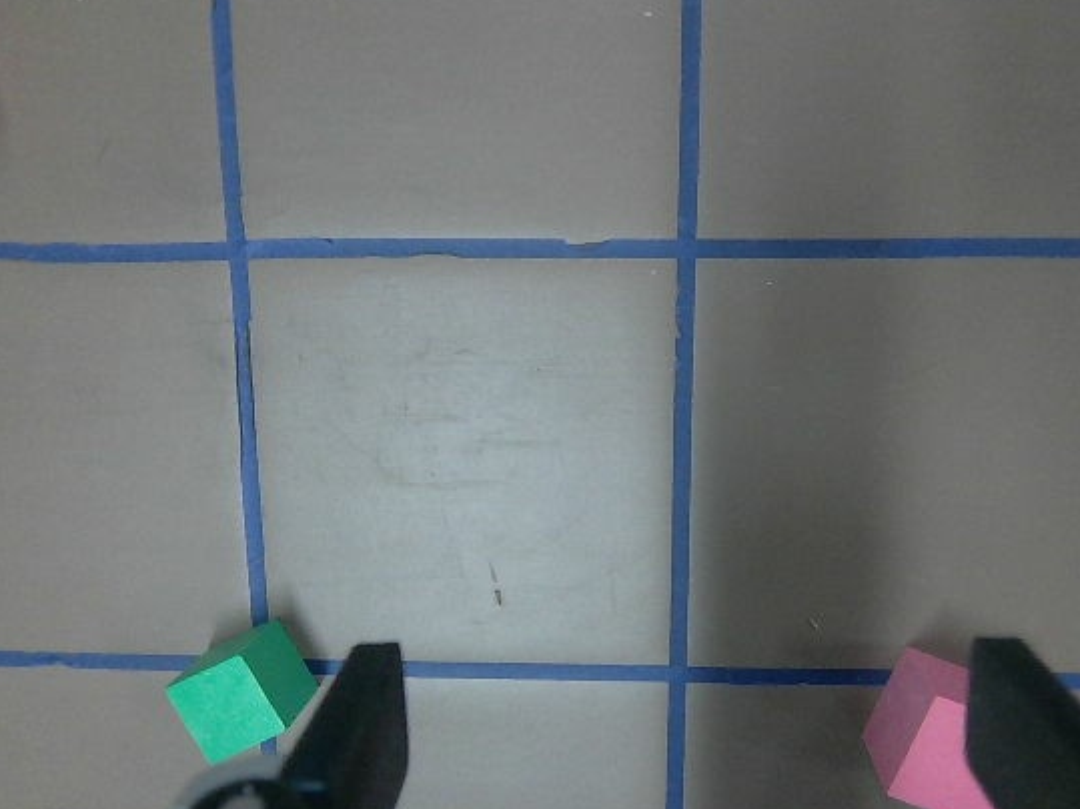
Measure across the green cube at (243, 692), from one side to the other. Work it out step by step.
True size ≈ 5.8 cm
Edge pixels: (216, 646), (269, 737)
Size in pixels = √((269 - 216)² + (737 - 646)²) = 105 px
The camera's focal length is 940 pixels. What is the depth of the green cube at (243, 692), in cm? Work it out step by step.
Depth = focal length × true size / size in pixels = 940 × 5.8 / 105 = 51.9 cm
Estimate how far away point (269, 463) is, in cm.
52.1
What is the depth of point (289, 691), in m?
0.515
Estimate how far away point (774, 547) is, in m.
0.518
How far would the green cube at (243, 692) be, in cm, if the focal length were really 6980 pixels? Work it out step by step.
Depth = focal length × true size / size in pixels = 6980 × 5.8 / 105 = 385.6 cm
